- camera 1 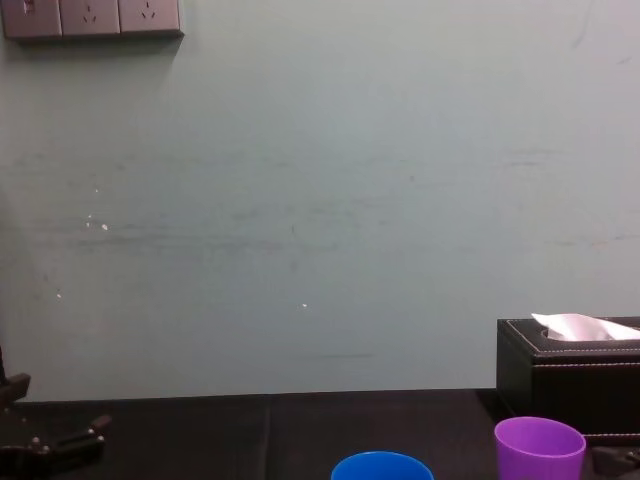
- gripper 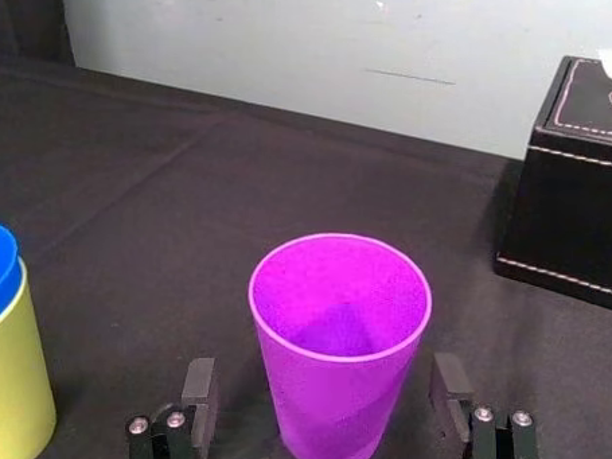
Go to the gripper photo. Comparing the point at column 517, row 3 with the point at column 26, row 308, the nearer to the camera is the point at column 26, row 308.
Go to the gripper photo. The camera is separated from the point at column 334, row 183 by 398 millimetres.
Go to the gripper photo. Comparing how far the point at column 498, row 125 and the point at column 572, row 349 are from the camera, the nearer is the point at column 572, row 349.
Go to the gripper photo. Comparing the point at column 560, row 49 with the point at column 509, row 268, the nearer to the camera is the point at column 509, row 268.
